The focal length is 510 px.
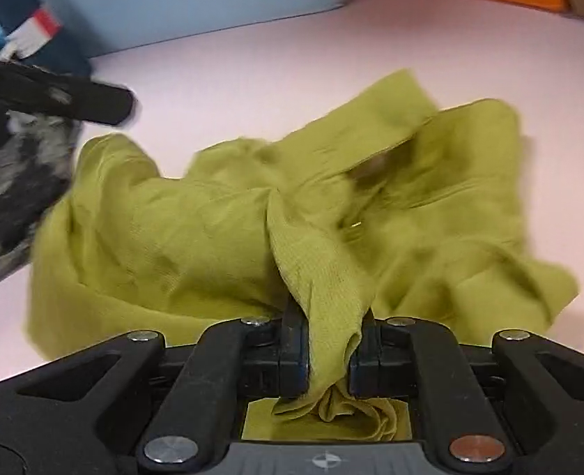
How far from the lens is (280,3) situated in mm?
414

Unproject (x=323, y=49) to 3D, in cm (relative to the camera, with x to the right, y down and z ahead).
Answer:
(2.2, -13.7, 36.9)

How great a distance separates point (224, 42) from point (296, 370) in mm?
417

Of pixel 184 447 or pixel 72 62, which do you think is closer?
pixel 184 447

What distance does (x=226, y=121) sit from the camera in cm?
37.0

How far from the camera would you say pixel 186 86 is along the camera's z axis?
1.438 feet

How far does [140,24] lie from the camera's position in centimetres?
52.9

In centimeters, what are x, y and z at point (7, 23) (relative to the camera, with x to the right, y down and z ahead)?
(-33.6, -23.6, 50.8)

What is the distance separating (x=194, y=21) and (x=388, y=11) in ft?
0.710

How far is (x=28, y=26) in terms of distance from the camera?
524 mm

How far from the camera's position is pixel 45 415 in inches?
2.54

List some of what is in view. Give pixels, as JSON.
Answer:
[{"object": "olive-green garment", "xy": [311, 211]}]

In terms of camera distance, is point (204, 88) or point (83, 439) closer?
point (83, 439)

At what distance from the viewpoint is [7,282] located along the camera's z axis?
397 mm

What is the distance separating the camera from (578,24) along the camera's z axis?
0.260 meters

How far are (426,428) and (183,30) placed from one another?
1.702 ft

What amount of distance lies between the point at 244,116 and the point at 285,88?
0.035 m
